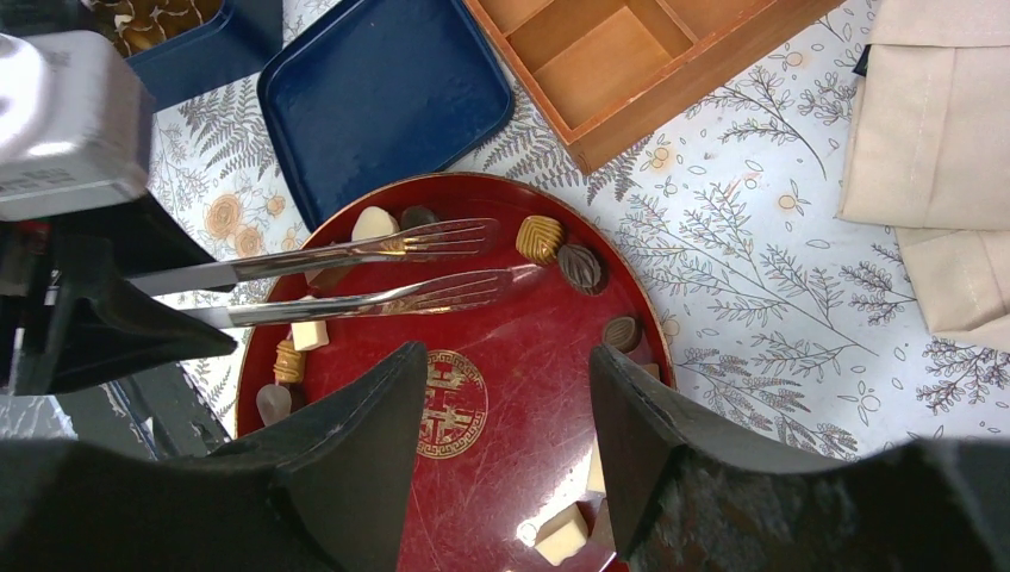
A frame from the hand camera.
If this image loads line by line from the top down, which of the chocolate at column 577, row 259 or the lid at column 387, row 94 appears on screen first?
the lid
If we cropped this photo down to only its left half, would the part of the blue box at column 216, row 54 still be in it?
yes
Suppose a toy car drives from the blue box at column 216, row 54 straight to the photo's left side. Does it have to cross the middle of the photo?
no
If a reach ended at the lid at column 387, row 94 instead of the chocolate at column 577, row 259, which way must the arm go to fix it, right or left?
right
